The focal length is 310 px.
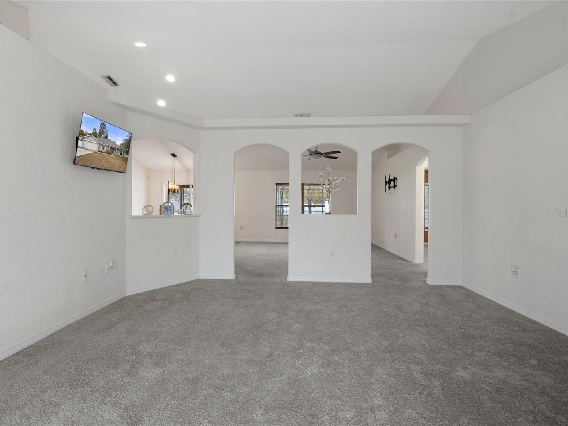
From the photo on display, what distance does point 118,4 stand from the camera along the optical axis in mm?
2996

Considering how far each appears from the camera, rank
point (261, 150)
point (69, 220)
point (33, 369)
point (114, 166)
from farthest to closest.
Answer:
point (261, 150) > point (114, 166) > point (69, 220) > point (33, 369)

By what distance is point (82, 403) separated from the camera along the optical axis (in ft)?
5.98

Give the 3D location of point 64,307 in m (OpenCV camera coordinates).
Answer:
(-2.25, 0.97, 3.04)

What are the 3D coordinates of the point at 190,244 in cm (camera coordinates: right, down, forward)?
(-157, 53, 504)

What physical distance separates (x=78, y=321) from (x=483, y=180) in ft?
17.9

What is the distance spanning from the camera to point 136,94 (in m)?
5.40

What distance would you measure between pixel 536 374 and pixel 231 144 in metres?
4.60

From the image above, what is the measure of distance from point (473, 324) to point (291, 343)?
2040mm

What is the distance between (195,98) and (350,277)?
4.21m

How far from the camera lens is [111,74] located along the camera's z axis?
4.76 meters

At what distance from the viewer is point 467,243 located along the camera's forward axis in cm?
490

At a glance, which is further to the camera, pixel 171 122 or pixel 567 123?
pixel 171 122

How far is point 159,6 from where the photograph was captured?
120 inches

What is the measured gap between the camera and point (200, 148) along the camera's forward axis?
5178mm

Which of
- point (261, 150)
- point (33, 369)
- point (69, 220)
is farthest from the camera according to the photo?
point (261, 150)

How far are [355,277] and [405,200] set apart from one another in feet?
11.0

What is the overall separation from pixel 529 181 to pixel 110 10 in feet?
16.3

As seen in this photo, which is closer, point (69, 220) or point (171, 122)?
point (69, 220)

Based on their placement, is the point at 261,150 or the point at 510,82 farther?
the point at 261,150

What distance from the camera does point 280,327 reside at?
3148 mm

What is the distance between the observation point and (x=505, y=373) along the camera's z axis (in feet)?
7.71

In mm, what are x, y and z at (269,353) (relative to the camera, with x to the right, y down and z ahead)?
(-127, 1185, 2579)
